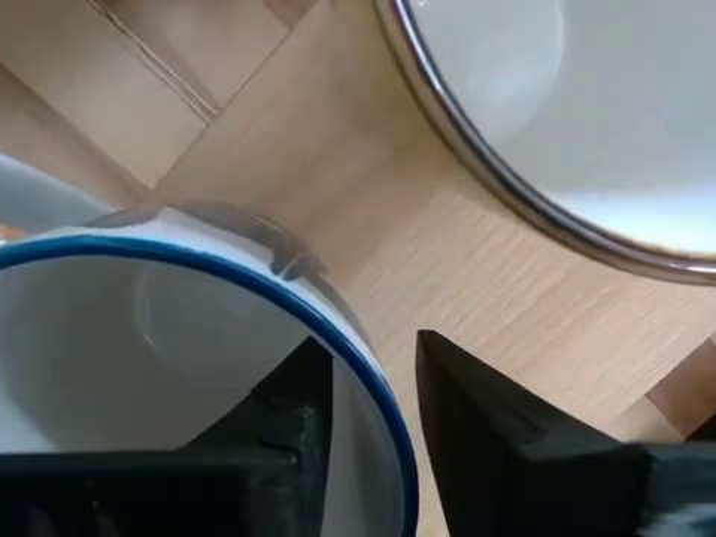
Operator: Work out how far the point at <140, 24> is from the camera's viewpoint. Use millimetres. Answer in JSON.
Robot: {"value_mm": 186}
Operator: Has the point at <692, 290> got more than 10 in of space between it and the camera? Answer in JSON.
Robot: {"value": false}
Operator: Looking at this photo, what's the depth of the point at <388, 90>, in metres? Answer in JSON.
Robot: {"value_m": 0.162}
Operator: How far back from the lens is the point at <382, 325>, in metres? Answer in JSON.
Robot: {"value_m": 0.183}
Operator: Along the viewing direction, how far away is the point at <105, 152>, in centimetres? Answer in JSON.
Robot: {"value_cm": 19.6}
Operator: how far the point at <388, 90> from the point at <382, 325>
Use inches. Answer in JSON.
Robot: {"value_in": 3.3}
